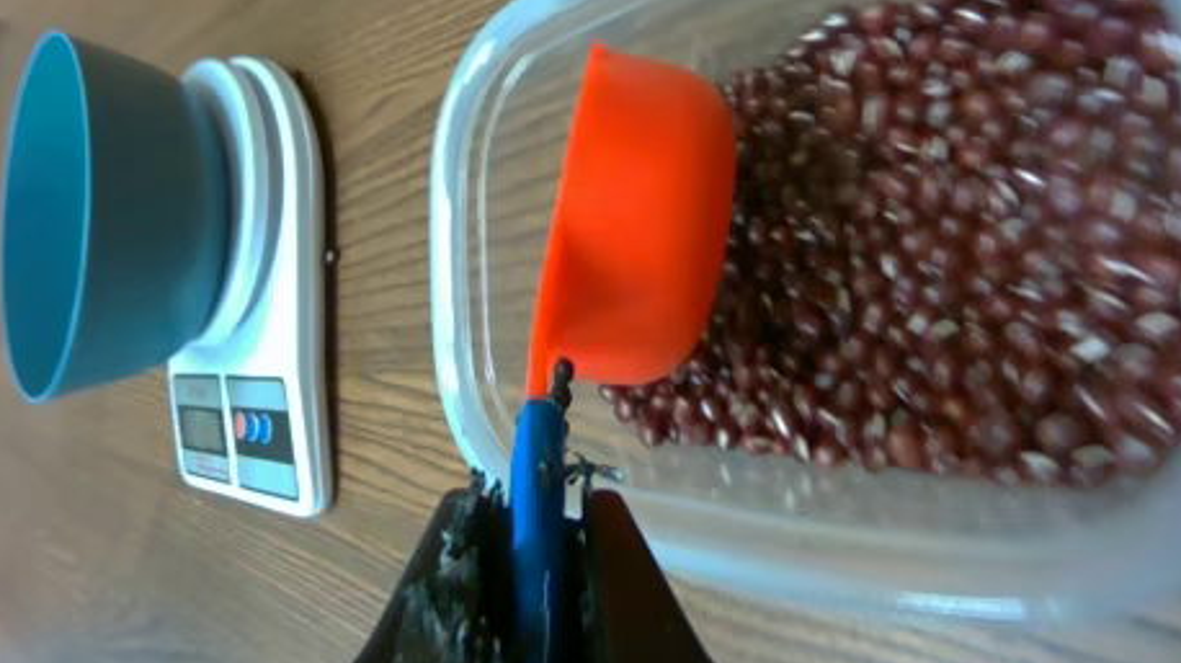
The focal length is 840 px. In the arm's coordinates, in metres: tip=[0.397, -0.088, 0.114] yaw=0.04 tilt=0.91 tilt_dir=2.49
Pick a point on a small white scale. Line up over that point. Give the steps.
Small white scale: pixel (248, 372)
Where the gripper would land: (891, 446)
Offset right in the picture ~ -0.317 m
Offset up in the picture ~ -0.005 m, ignoring height (the point only appears above the landing spot because of the viewpoint)
Picture right, in the arm's axes = (cos(yaw), sin(yaw)) = (cos(0.04), sin(0.04)) = (0.999, 0.040)
Picture up, in the arm's axes = (-sin(yaw), cos(yaw)) = (-0.040, 0.999)
Move = offset right * picture right + offset up * picture up = -0.317 * (0.999, 0.040) + (-0.005) * (-0.040, 0.999) = (-0.316, -0.018) m
Goal = tip + move = (0.397, -0.088) + (-0.316, -0.018) = (0.081, -0.106) m
Length of the move = sqrt((-0.316)**2 + (-0.018)**2) = 0.317 m
Already lined up (within 0.02 m)? 0.317 >= 0.02, so no
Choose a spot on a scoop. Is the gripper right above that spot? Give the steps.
Scoop: pixel (645, 194)
Where the gripper would land: (891, 446)
Offset right in the picture ~ -0.022 m
Offset up in the picture ~ 0.045 m
Picture right, in the arm's axes = (cos(yaw), sin(yaw)) = (cos(0.04), sin(0.04)) = (0.999, 0.040)
Picture up, in the arm's axes = (-sin(yaw), cos(yaw)) = (-0.040, 0.999)
Move = offset right * picture right + offset up * picture up = -0.022 * (0.999, 0.040) + 0.045 * (-0.040, 0.999) = (-0.024, 0.044) m
Goal = tip + move = (0.397, -0.088) + (-0.024, 0.044) = (0.373, -0.044) m
Length of the move = sqrt((-0.024)**2 + 0.044**2) = 0.050 m
Lined up (within 0.02 m)? 0.050 >= 0.02, so no
